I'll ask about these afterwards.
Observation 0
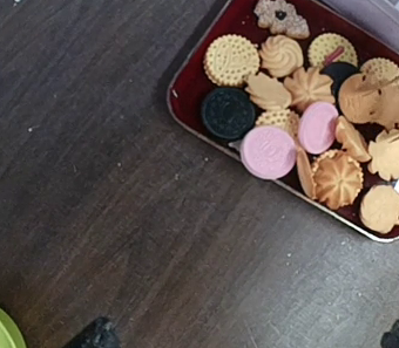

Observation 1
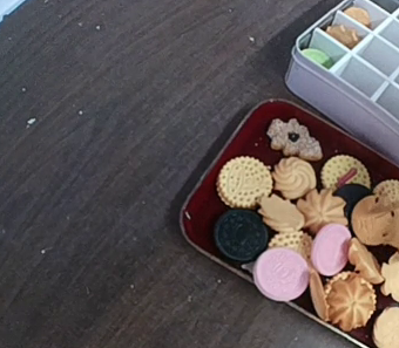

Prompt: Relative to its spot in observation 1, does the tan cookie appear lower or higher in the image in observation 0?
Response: higher

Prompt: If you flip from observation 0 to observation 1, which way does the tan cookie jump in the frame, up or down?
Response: down

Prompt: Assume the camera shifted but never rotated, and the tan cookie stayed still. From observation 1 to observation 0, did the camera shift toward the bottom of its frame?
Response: yes

